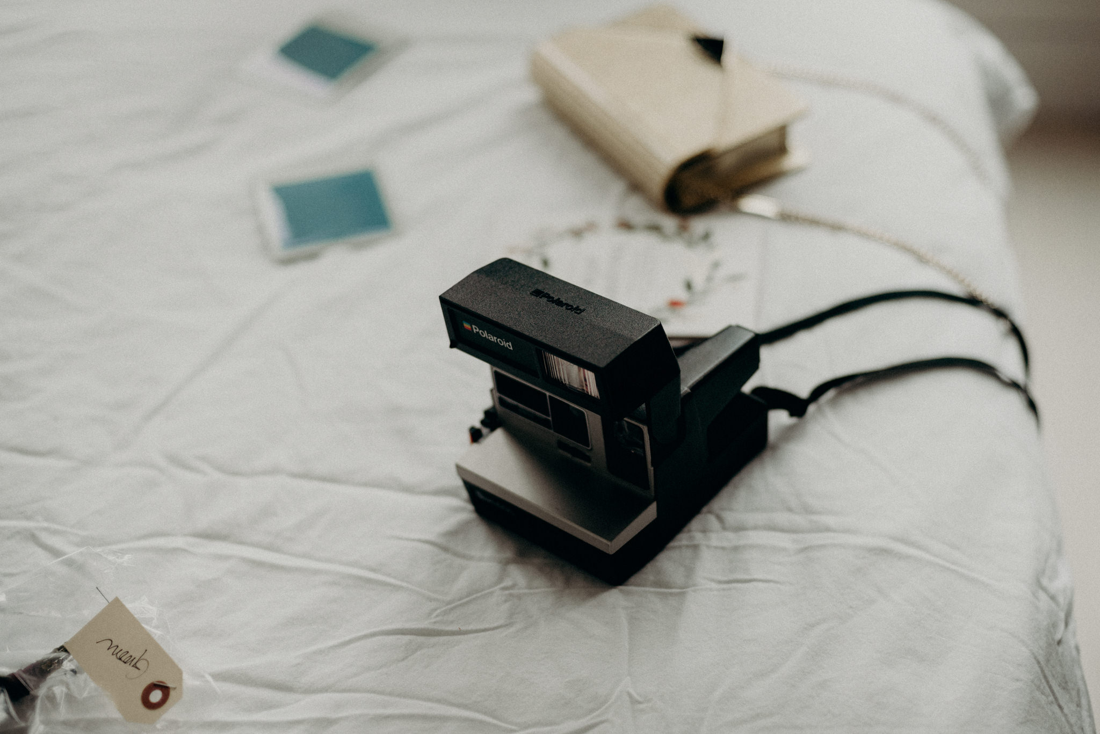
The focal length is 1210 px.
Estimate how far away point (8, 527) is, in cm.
64.1
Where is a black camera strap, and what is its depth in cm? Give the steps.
Pixel: (894, 370)
Edge pixels: (752, 392), (1025, 341)
Size in pixels = sqrt((1025 - 752)**2 + (392 - 341)**2) = 278 px
Physical size ~ 16.1 cm
Distance = focal length * physical size / size in pixels = 1210 * 16.1 / 278 = 70.1 cm
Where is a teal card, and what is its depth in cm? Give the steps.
Pixel: (331, 209)
Edge pixels: (284, 216), (384, 202)
Size in pixels = sqrt((384 - 284)**2 + (216 - 202)**2) = 101 px
Physical size ~ 7.0 cm
Distance = focal length * physical size / size in pixels = 1210 * 7.0 / 101 = 83.9 cm
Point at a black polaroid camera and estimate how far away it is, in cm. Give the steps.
Pixel: (598, 416)
Edge pixels: (441, 295), (705, 502)
Size in pixels = sqrt((705 - 441)**2 + (502 - 295)**2) = 335 px
Physical size ~ 16.3 cm
Distance = focal length * physical size / size in pixels = 1210 * 16.3 / 335 = 58.9 cm
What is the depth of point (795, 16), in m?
1.006
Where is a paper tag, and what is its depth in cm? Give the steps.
Pixel: (128, 663)
Edge pixels: (92, 618), (166, 710)
Size in pixels = sqrt((166 - 92)**2 + (710 - 618)**2) = 118 px
Physical size ~ 5.6 cm
Distance = focal length * physical size / size in pixels = 1210 * 5.6 / 118 = 57.4 cm
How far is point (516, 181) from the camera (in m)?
0.867
